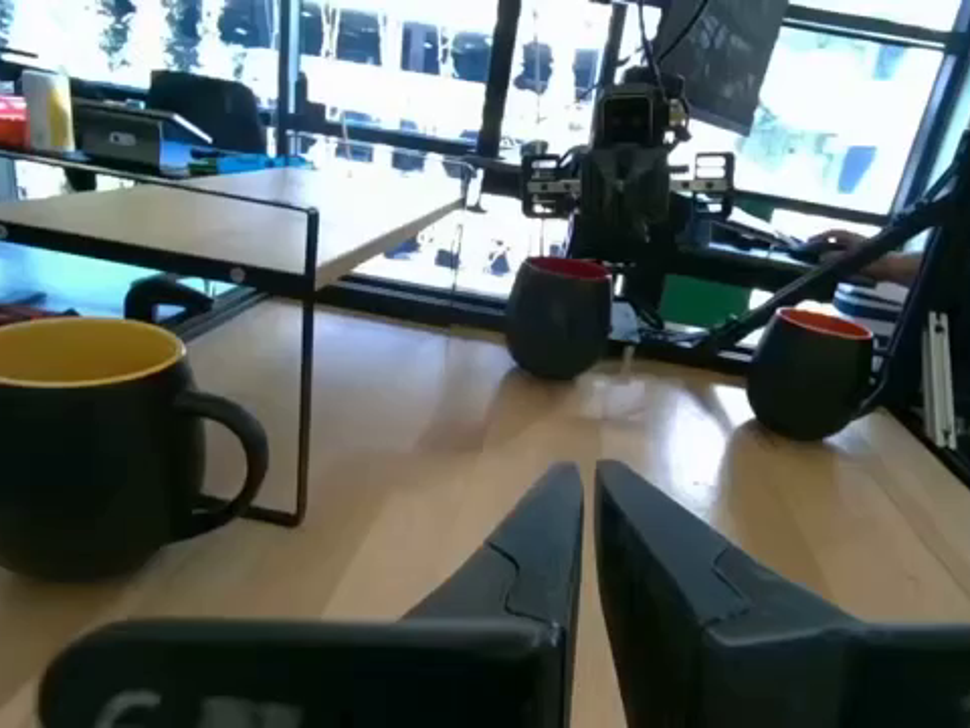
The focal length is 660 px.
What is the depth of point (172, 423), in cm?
29.7
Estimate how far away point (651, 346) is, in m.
0.756
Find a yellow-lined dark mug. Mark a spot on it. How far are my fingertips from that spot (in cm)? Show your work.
Where the fingertips would meet: at (581, 485), depth ≈ 11.0 cm
Yellow-lined dark mug: at (77, 407), depth ≈ 26.4 cm
Ahead = object depth - fingertip depth = 26.4 - 11.0 = 15.4 cm
Right of the fingertips ≈ -19.1 cm
Down from the fingertips ≈ -0.4 cm
Total distance = √(ahead² + right² + down²) = √(15.4² + (-19.1)² + (-0.4)²) = 24.5 cm
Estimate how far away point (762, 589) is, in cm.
6.4
